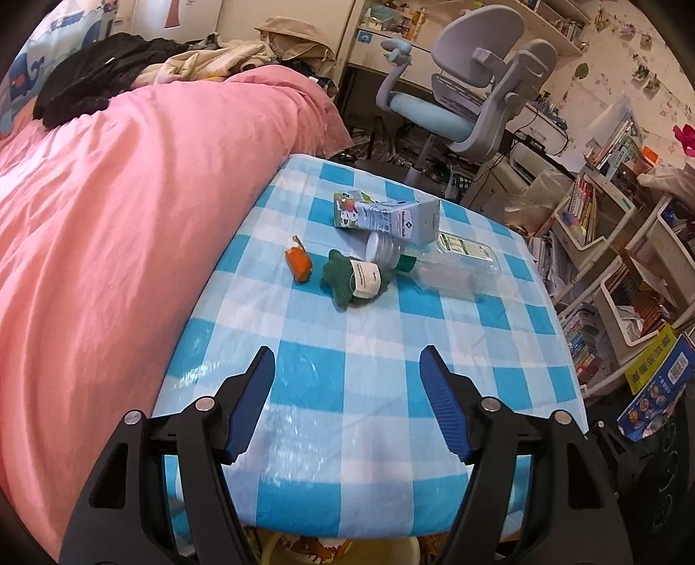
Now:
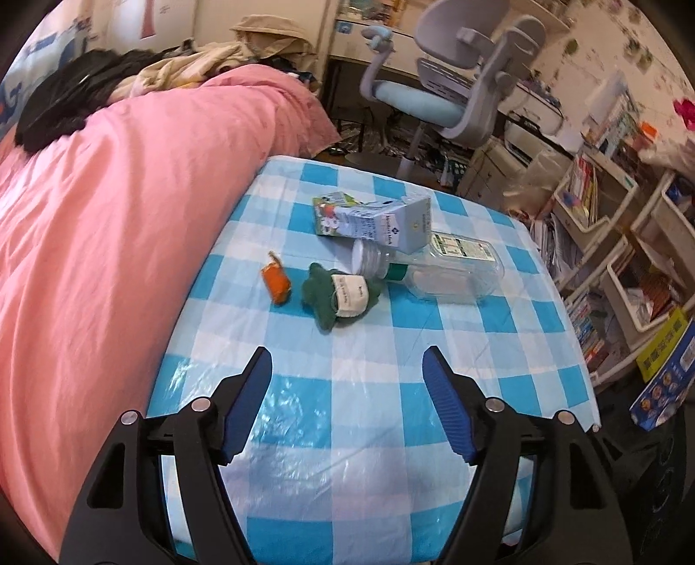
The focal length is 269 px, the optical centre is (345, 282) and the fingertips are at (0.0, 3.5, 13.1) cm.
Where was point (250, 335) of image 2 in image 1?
[273, 307]
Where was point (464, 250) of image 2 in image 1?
[467, 249]
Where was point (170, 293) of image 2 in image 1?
[200, 261]
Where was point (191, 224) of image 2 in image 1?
[223, 203]
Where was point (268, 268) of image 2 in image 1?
[291, 250]
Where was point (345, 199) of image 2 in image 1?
[362, 197]
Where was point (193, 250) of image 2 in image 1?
[224, 226]
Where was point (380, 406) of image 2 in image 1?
[387, 378]
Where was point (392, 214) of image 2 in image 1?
[408, 210]
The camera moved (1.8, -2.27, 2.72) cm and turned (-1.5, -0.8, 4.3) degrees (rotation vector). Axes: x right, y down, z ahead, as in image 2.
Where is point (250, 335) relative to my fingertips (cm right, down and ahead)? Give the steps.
Same point in image 1: (273, 307)
Lens distortion: too large to triangulate
Depth ~ 20.5 cm
Right of the camera ~ -7.7 cm
Down from the camera ~ 4.2 cm
From the fingertips = (right, down, depth) - fingertips = (-7.7, 4.2, 20.5) - (0.0, 3.5, 13.1) = (-7.7, 0.7, 7.4) cm
Between the fingers? no
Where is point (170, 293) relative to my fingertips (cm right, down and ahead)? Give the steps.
Same point in image 1: (200, 261)
Lens distortion: too large to triangulate
Depth ~ 19.0 cm
Right of the camera ~ -14.7 cm
Down from the camera ~ 0.9 cm
From the fingertips = (right, down, depth) - fingertips = (-14.7, 0.9, 19.0) - (0.0, 3.5, 13.1) = (-14.7, -2.6, 5.9) cm
Between the fingers? no
